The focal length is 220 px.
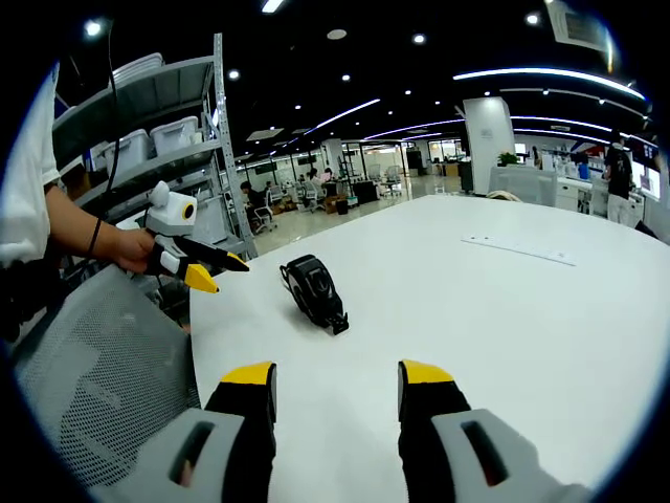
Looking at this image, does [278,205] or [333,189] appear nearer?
[333,189]

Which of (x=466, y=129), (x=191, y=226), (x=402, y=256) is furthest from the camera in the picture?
(x=466, y=129)

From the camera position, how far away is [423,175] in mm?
5173

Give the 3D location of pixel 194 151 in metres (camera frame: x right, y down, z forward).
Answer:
(-0.666, -0.499, 0.778)

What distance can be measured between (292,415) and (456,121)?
21.193ft

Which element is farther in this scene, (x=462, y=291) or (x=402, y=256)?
(x=402, y=256)

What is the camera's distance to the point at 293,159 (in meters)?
5.372

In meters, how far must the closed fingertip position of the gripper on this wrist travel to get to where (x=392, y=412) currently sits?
0.091

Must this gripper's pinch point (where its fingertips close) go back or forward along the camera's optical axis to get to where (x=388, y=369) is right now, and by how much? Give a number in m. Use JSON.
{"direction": "forward", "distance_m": 0.079}

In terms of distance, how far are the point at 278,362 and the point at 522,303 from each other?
1.108 feet

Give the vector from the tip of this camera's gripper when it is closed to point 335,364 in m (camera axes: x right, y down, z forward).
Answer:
(-0.007, 0.055, 0.101)

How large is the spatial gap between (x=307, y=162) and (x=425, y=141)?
323.1cm

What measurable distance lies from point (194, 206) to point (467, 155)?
6010 mm

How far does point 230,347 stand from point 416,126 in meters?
6.228

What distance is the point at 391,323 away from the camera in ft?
0.893

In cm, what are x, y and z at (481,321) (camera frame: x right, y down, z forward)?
(17.9, 7.8, 22.8)

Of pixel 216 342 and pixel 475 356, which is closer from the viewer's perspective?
pixel 475 356

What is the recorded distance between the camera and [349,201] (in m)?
4.579

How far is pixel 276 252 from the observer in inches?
25.43

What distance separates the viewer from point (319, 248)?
0.596m

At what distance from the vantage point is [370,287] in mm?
365

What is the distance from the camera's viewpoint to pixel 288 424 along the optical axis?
159mm

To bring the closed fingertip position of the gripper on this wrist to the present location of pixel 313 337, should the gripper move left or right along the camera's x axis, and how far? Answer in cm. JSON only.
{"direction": "left", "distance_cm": 3.6}

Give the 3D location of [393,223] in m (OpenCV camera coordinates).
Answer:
(0.178, -0.114, 0.694)

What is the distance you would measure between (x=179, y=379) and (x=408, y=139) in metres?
6.245

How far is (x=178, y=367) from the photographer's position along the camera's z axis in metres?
0.227

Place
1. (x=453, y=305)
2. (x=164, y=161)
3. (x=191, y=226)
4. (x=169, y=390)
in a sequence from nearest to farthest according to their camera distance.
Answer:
(x=169, y=390)
(x=453, y=305)
(x=191, y=226)
(x=164, y=161)
